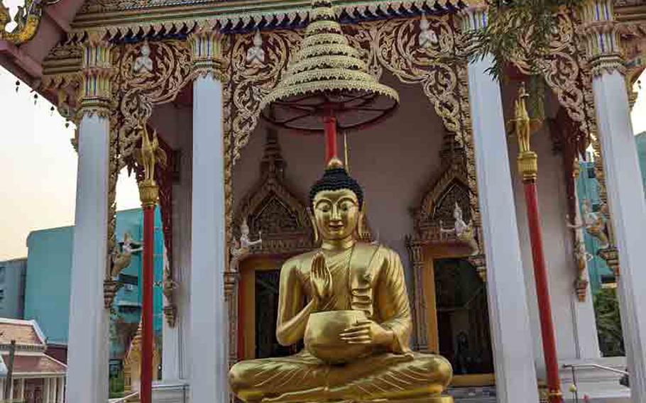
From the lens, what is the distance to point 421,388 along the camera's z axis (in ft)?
13.6

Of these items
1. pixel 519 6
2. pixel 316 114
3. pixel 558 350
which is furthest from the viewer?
pixel 558 350

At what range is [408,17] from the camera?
7285 mm

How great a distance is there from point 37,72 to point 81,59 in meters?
0.50

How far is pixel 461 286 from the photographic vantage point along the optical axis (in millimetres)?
9312

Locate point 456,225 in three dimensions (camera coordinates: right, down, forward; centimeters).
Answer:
(156, 28, 783)

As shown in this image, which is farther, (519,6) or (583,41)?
(583,41)

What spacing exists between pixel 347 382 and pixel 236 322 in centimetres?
517

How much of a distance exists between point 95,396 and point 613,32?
6411 millimetres

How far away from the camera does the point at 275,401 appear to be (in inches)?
169

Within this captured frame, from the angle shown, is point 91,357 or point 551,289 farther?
point 551,289

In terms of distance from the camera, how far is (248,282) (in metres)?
9.52

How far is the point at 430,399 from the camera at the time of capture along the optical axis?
4.11 metres

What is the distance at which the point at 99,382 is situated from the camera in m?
6.66

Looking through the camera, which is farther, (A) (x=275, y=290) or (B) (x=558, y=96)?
(A) (x=275, y=290)

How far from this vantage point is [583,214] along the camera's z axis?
8.20 metres

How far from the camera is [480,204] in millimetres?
6727

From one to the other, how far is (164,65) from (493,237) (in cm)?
404

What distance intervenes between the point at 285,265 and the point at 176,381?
213 inches

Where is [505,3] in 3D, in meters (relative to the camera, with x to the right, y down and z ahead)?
(1.86, -2.01, 6.78)

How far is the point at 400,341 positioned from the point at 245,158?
19.7ft

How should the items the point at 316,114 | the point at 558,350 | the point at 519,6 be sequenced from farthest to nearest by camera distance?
the point at 558,350, the point at 316,114, the point at 519,6

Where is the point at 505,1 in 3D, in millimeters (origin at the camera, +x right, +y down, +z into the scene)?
(1858, -2039, 6789)
